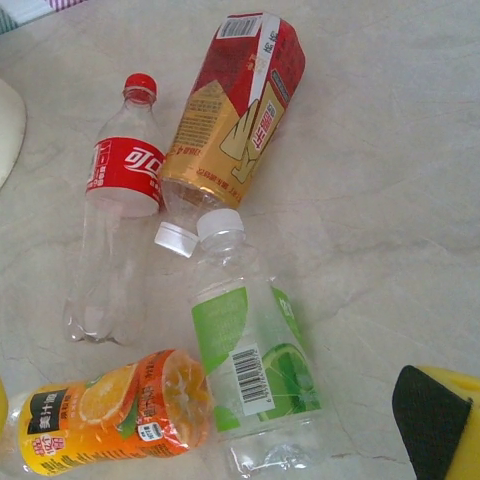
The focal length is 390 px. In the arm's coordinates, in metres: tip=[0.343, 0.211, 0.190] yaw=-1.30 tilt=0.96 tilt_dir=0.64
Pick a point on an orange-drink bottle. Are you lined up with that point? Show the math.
Orange-drink bottle: pixel (145, 409)
Spot straight below the gripper: (336, 401)
Offset right in the image: about -0.098 m
Offset up in the image: about -0.003 m
Image right, in the arm's axes = (cos(yaw), sin(yaw)) = (cos(-1.30), sin(-1.30)) = (0.267, -0.964)
Image up, in the arm's axes = (-sin(yaw), cos(yaw)) = (0.964, 0.267)
Move = offset right * image right + offset up * image up = -0.098 * (0.267, -0.964) + (-0.003) * (0.964, 0.267) = (-0.029, 0.094) m
Target = tip + move = (0.343, 0.211) + (-0.029, 0.094) = (0.314, 0.305) m
Distance to move = sqrt((-0.029)^2 + 0.094^2) = 0.098 m
Lined up (within 0.02 m)? 0.098 >= 0.02, so no
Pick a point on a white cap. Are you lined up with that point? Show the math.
White cap: pixel (214, 222)
Spot straight below the gripper: (336, 401)
Offset right in the image: about -0.058 m
Offset up in the image: about 0.117 m
Image right, in the arm's axes = (cos(yaw), sin(yaw)) = (cos(-1.30), sin(-1.30)) = (0.267, -0.964)
Image up, in the arm's axes = (-sin(yaw), cos(yaw)) = (0.964, 0.267)
Move = offset right * image right + offset up * image up = -0.058 * (0.267, -0.964) + 0.117 * (0.964, 0.267) = (0.097, 0.087) m
Target = tip + move = (0.343, 0.211) + (0.097, 0.087) = (0.440, 0.298) m
Distance to move = sqrt(0.097^2 + 0.087^2) = 0.130 m
Lined up (within 0.02 m)? 0.130 >= 0.02, so no
